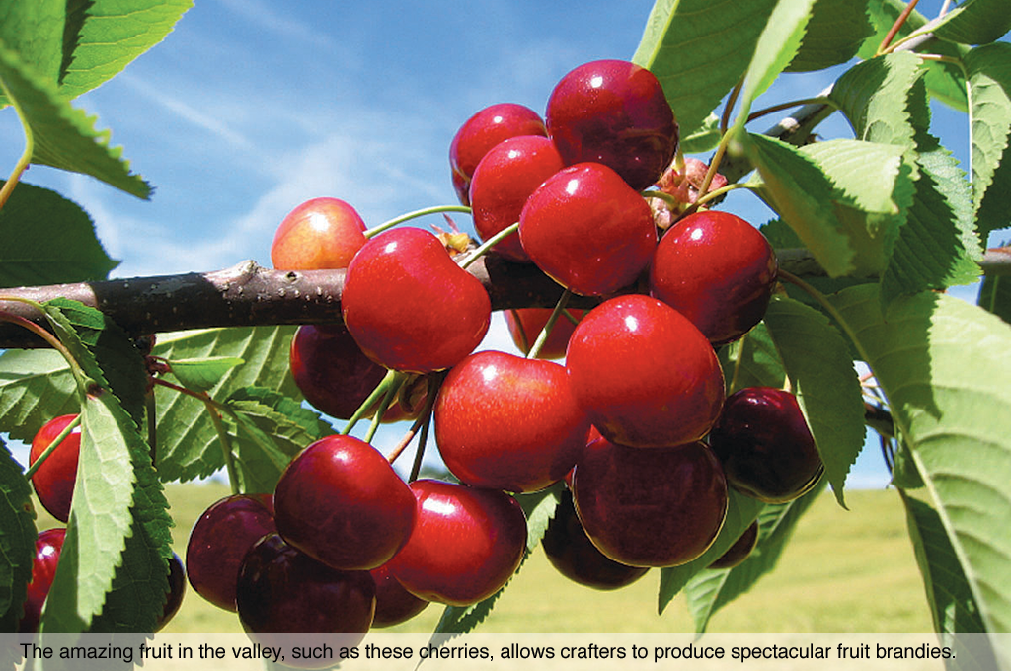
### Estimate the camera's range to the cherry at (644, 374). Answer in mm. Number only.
147

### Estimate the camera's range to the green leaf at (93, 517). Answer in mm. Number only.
151

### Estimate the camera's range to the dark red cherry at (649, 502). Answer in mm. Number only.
160

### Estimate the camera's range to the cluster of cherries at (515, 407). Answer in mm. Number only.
154

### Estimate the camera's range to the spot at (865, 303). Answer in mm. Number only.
172

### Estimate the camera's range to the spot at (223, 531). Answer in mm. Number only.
187

